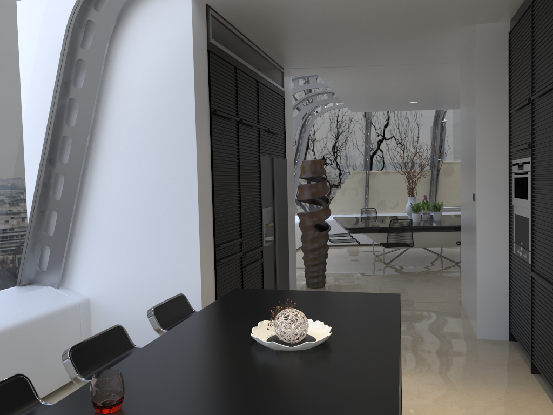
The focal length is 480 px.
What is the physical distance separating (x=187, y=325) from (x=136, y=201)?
1687mm

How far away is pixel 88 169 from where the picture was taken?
377 centimetres

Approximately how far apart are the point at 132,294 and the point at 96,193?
2.74 ft

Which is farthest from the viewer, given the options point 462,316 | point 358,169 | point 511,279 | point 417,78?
point 358,169

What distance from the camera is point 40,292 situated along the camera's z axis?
367cm

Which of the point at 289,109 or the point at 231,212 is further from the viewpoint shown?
the point at 289,109

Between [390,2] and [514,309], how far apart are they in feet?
9.28

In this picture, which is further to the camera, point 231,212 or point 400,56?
point 400,56

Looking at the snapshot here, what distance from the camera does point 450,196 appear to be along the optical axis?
448 inches

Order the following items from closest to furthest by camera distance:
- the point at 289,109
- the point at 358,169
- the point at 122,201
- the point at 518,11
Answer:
the point at 122,201 < the point at 518,11 < the point at 289,109 < the point at 358,169

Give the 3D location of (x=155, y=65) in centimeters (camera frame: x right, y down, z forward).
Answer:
(-90, -106, 356)

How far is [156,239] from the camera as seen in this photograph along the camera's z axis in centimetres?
364

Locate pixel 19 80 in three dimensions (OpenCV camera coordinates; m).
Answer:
(-1.77, -0.87, 3.30)

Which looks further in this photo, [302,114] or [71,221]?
[302,114]

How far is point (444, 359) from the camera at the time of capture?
4016 millimetres

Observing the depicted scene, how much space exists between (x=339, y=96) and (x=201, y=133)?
4704 millimetres

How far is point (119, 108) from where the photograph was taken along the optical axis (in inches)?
144

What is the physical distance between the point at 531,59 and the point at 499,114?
2.80ft

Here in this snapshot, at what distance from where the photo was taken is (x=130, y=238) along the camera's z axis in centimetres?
370

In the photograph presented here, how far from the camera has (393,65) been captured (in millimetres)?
5828

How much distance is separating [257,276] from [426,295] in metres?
2.62

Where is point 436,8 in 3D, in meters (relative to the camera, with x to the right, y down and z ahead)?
(1.31, -1.63, 3.93)

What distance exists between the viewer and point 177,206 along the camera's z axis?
357 cm
